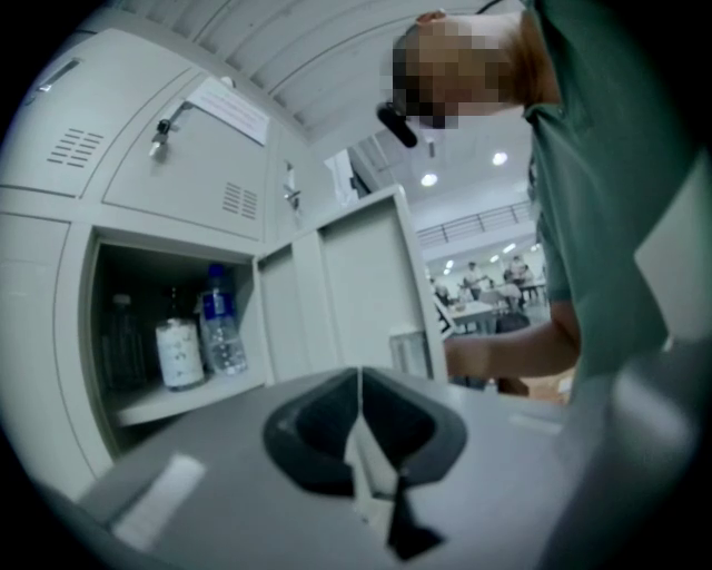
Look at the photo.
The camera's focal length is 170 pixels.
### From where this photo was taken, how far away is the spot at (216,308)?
It's roughly 270 mm from the lens.

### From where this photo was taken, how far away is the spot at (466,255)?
It's roughly 5751 mm from the lens.

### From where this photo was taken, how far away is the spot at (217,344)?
It's roughly 263 mm from the lens.

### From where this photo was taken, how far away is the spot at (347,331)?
It's roughly 189 mm from the lens.

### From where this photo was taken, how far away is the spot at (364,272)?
It's roughly 185 mm from the lens.

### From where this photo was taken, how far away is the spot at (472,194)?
It's roughly 5290 mm from the lens.

